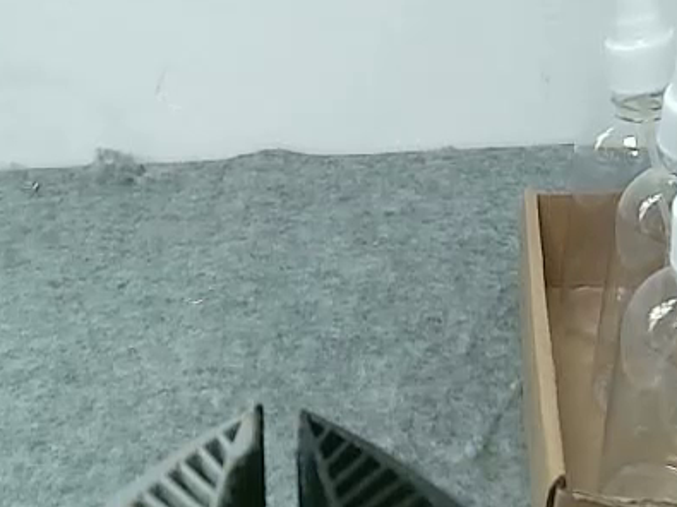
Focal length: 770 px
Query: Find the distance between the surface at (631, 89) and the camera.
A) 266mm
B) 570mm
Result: A) 266mm
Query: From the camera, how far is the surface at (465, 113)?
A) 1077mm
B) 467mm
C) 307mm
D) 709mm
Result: B) 467mm
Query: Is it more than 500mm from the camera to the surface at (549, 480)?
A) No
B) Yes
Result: A) No
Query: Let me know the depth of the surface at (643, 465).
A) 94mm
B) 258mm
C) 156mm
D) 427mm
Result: B) 258mm
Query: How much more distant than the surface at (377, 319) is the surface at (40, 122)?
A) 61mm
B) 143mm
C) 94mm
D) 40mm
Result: B) 143mm
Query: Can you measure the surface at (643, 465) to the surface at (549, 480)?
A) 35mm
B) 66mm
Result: B) 66mm
